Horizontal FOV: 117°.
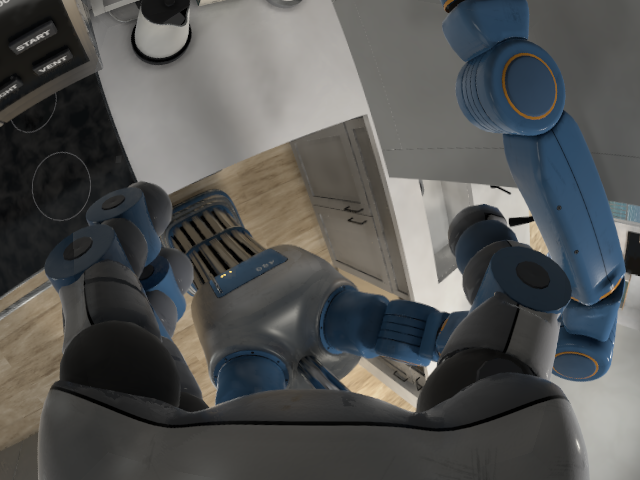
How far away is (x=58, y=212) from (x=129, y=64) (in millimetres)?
459

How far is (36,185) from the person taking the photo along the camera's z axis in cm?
60.4

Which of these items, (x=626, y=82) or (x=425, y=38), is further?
(x=425, y=38)

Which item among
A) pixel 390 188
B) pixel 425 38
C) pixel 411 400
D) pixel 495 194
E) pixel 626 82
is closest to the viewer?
pixel 626 82

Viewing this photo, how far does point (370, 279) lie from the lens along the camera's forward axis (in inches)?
69.59

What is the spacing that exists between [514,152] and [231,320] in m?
0.545

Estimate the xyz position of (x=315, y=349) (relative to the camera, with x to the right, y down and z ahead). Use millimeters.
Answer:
(-10, 233, 642)

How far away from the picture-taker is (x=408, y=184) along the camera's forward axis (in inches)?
49.62

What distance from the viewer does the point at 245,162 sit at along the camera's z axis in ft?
5.941

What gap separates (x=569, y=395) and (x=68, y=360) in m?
2.223

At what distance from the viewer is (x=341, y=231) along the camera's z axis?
181.9 cm

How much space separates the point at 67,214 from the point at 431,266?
1464 mm

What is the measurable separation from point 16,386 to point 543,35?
9.037 ft

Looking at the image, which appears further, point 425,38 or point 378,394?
point 378,394

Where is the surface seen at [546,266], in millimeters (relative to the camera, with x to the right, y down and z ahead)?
(65, 8, 74)

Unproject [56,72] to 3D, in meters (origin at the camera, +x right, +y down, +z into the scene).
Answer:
(-0.306, -0.194, 0.235)

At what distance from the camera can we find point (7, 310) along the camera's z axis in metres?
0.653

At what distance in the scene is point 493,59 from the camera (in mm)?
157

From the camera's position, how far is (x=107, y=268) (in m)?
0.061

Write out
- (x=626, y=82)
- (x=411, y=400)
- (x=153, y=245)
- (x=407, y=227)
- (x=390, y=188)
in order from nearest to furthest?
(x=153, y=245) → (x=626, y=82) → (x=390, y=188) → (x=407, y=227) → (x=411, y=400)

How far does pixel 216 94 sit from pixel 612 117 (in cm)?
92.0

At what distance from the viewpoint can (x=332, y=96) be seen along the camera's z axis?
101.2 centimetres

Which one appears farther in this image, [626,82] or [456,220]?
[626,82]
